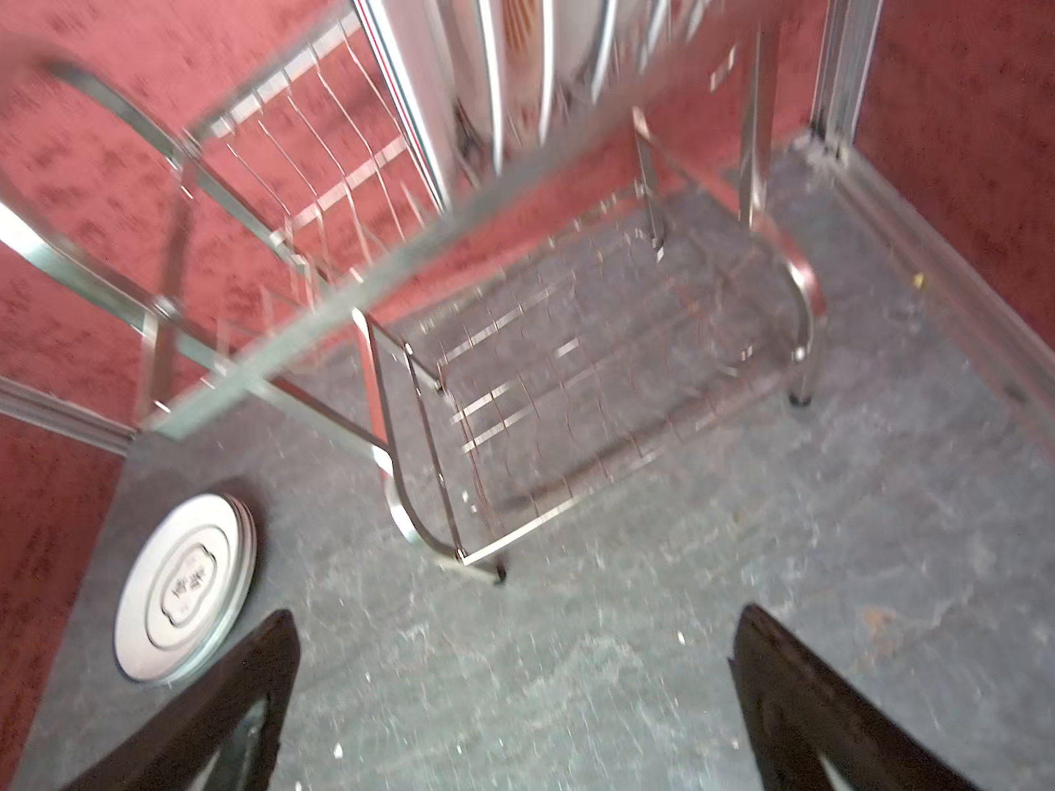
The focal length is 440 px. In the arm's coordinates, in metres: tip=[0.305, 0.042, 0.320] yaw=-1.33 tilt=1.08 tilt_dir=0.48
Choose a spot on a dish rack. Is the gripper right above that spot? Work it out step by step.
Dish rack: pixel (619, 339)
Going straight down, the gripper lands at: (678, 679)
Offset right in the image ≈ -0.004 m
Offset up in the image ≈ 0.299 m
Image right, in the arm's axes = (cos(yaw), sin(yaw)) = (cos(-1.33), sin(-1.33)) = (0.238, -0.971)
Image up, in the arm's axes = (-sin(yaw), cos(yaw)) = (0.971, 0.238)
Move = offset right × image right + offset up × image up = -0.004 × (0.238, -0.971) + 0.299 × (0.971, 0.238) = (0.289, 0.075) m
Goal = tip + move = (0.305, 0.042) + (0.289, 0.075) = (0.594, 0.117) m
Distance to move = √(0.289² + 0.075²) = 0.299 m
Lined up (within 0.02 m)? 0.299 ≥ 0.02, so no
